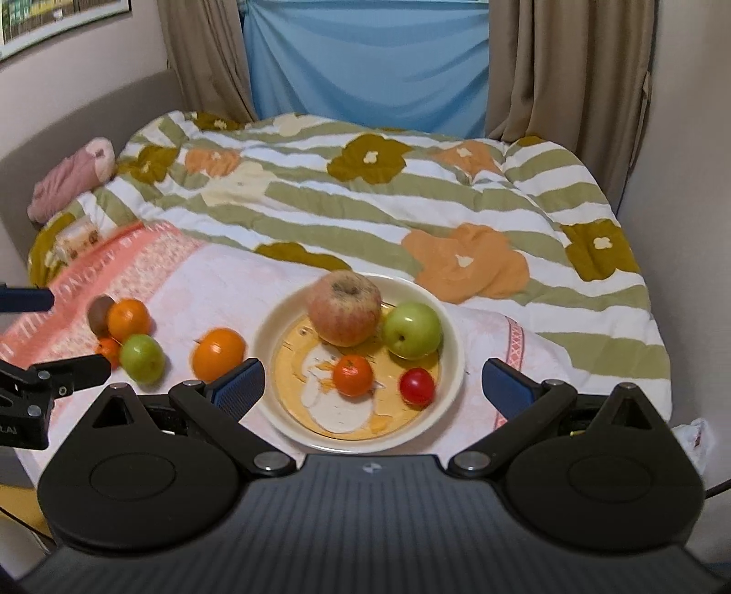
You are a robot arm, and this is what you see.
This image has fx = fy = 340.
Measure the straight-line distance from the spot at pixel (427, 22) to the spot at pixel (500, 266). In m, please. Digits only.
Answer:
1.109
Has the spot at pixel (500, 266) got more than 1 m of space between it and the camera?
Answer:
no
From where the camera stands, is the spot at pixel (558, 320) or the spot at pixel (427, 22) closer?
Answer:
spot at pixel (558, 320)
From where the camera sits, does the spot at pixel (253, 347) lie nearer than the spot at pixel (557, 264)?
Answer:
yes
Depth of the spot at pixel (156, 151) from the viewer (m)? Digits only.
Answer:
1.068
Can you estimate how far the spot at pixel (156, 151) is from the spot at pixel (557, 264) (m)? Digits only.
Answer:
1.384
